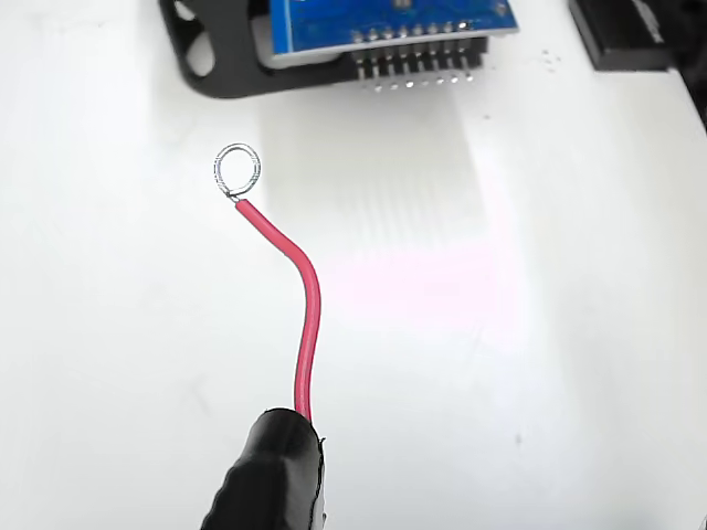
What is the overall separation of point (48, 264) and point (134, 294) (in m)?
0.049

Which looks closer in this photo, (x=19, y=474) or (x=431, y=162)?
(x=19, y=474)

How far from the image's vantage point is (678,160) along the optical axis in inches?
12.62

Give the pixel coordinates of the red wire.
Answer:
(307, 321)

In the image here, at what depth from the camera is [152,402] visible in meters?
0.284

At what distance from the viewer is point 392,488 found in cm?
26.5

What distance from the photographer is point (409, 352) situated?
0.945 feet

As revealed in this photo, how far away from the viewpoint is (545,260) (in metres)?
0.302

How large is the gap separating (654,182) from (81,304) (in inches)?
10.07

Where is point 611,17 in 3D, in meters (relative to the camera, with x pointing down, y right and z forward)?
(-0.125, 0.118, 0.343)

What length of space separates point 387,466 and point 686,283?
0.471 feet

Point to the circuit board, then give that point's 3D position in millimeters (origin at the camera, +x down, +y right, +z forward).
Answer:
[387, 20], at (-87, 4, 254)

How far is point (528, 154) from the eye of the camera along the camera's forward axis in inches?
12.82

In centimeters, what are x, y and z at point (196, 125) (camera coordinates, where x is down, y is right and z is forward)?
(-6.7, -8.3, 34.3)

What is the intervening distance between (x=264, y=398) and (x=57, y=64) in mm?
228

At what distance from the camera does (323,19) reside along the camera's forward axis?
25.6 centimetres

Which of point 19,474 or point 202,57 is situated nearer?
point 19,474

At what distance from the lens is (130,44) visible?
1.222 ft
